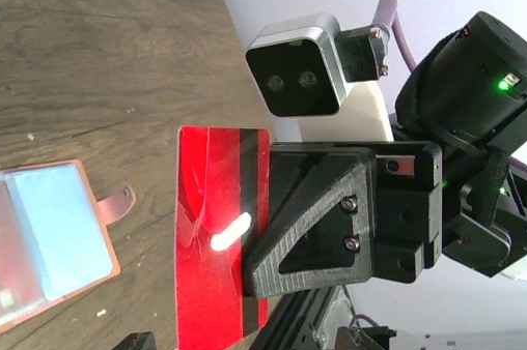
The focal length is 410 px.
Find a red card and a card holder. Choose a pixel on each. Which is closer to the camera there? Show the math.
Red card: pixel (222, 216), depth ≈ 15.2 cm
Card holder: pixel (7, 242), depth ≈ 26.6 cm
Comparison: 15.2 < 26.6
Closer: red card
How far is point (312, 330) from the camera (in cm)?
63.4
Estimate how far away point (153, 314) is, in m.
0.381
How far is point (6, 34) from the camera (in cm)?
32.0
